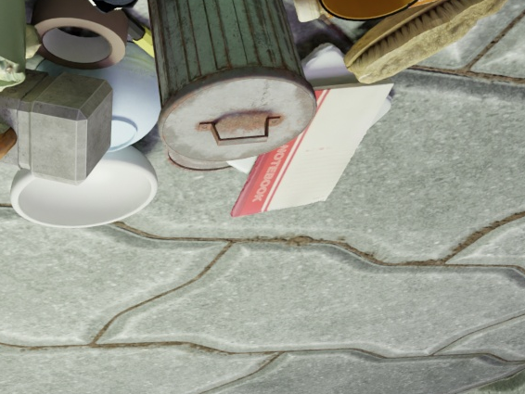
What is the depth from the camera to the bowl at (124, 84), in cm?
92.3
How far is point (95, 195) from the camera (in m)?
1.010
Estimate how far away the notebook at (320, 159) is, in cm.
102.1
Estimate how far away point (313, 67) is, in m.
1.002
